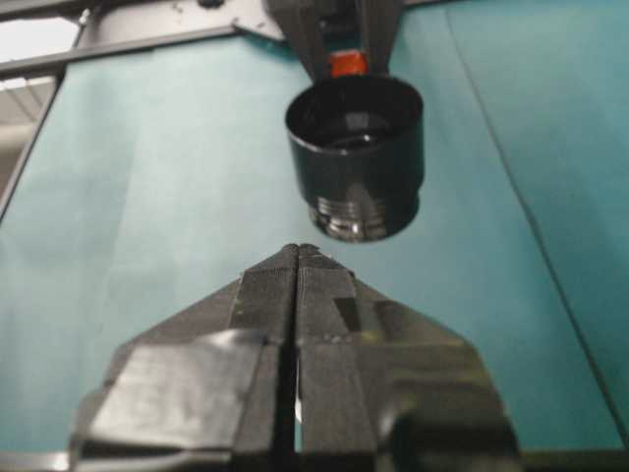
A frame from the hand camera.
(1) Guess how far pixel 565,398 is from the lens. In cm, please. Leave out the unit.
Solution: 37.1
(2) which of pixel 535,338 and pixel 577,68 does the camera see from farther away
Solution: pixel 577,68
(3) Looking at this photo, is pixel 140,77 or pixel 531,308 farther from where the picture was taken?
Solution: pixel 140,77
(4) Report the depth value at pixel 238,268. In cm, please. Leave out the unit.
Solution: 48.6
